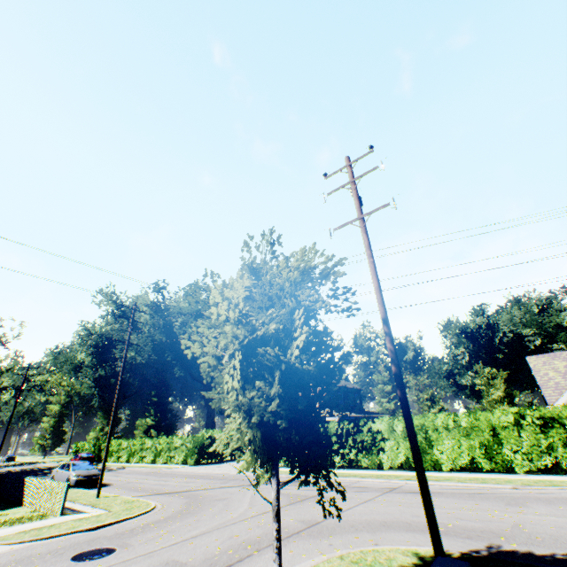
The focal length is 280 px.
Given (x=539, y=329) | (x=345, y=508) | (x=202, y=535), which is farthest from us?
(x=539, y=329)

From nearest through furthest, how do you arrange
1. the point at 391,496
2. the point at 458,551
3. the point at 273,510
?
the point at 273,510, the point at 458,551, the point at 391,496

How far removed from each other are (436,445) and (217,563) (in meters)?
15.5

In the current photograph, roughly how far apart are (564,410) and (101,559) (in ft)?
71.8

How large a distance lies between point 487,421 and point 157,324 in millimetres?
60529

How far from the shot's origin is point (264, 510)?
37.7 ft

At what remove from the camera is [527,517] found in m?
8.87

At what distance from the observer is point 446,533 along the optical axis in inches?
315

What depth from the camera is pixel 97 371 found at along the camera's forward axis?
65188mm

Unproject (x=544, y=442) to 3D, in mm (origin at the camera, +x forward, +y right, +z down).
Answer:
(14812, 13632, 8309)

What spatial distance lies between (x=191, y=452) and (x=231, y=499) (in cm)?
2022

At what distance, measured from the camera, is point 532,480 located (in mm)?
13320

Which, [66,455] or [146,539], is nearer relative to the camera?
[146,539]

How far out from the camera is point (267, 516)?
10633 mm

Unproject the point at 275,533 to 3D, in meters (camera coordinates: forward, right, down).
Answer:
(4.93, -0.13, 4.35)

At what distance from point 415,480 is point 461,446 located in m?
4.11

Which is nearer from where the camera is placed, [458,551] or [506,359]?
[458,551]

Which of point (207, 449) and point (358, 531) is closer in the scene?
point (358, 531)

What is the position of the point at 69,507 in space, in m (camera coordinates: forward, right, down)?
(14.02, -10.58, 11.07)

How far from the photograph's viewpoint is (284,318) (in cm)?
539

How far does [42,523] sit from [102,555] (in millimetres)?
6013

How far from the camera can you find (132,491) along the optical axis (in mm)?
17922

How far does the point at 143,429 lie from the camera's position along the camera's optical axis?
57188mm
